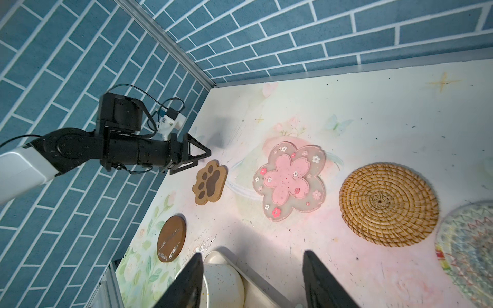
Prompt: Flicking between left and right images of a stereo camera here, which would appear to jump less: the brown disc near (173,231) or the pale woven round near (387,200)?
Response: the brown disc

Prompt: If motion from the pale woven round's position to the brown disc's position continued one more equal step, would it end up to the right or left of the brown disc?
Response: left

Prompt: If you stood opposite the camera facing the lens, which side is the pale woven round on, left or right?
Response: left

Prompt: Relative to the brown disc, does the gripper go away from or toward it when sliding slightly right in the camera's view?
Response: away from

